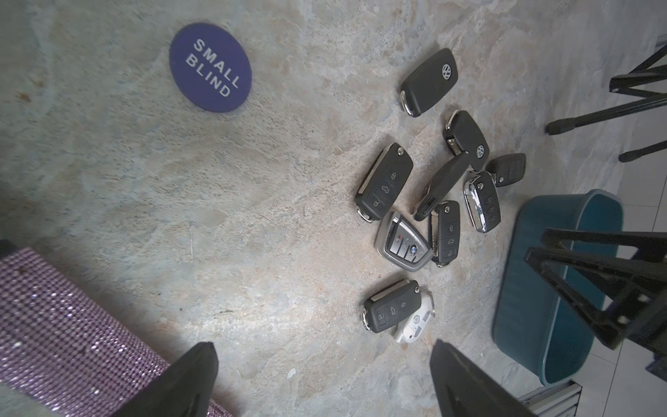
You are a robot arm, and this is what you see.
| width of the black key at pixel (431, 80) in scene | 4 cm |
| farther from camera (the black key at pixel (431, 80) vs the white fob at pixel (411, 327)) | The white fob |
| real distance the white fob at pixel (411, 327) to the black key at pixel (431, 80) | 23 cm |
